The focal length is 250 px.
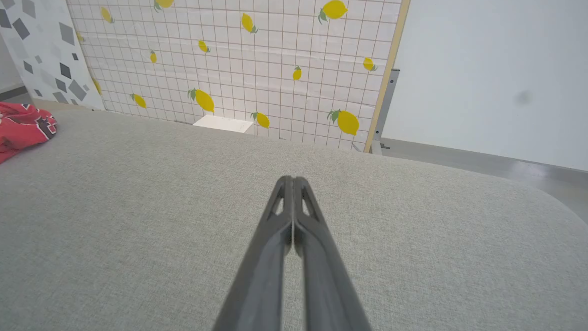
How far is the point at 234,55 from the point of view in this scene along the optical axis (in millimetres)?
870

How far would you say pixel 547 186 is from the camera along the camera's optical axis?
3.308 feet

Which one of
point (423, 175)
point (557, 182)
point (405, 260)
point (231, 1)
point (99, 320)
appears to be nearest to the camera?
point (99, 320)

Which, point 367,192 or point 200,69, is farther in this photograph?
point 200,69

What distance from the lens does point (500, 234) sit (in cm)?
30.3

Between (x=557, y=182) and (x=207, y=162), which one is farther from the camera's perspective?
(x=557, y=182)

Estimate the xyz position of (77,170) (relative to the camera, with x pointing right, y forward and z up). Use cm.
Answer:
(-30.7, 33.2, -0.7)

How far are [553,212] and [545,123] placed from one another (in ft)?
2.778

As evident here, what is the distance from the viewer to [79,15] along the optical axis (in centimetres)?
91.0

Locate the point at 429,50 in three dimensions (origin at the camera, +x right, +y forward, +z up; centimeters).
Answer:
(48.3, 88.3, 41.2)

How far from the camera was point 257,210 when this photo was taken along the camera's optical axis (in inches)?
11.67

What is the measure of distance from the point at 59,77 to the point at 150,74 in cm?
56.8

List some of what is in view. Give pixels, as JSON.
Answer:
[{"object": "garment", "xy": [3, 130]}]

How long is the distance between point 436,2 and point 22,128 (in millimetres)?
1115

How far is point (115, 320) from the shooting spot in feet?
0.632

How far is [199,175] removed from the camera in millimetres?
343

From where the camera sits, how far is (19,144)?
35.2 centimetres

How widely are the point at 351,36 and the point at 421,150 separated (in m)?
0.615
